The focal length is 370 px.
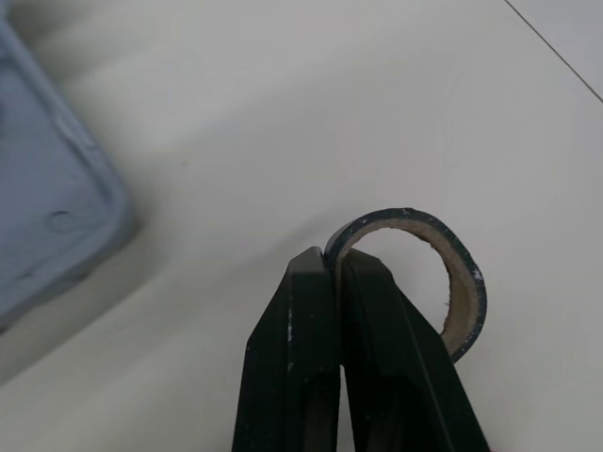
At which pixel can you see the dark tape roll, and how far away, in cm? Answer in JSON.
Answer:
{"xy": [464, 282], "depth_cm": 8.3}

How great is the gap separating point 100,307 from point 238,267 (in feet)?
0.144

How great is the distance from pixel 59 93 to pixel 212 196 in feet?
0.192

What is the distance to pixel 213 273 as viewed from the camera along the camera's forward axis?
120mm

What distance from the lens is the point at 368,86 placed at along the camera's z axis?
152mm

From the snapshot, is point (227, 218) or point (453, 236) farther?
point (227, 218)

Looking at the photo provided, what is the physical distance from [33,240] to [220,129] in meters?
0.070

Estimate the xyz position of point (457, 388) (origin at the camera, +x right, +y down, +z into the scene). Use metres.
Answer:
(0.025, 0.026, 0.059)

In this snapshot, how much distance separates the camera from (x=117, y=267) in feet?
0.378

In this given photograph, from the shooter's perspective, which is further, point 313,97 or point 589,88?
point 589,88

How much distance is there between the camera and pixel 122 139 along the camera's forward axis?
4.96 inches

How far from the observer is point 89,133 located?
0.383 feet

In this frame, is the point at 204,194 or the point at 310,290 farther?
the point at 204,194

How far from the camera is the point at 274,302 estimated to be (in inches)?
2.86

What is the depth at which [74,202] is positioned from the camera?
0.114 meters

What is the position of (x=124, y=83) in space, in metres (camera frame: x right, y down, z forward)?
(-0.065, -0.052, 0.132)

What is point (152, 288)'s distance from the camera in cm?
11.6
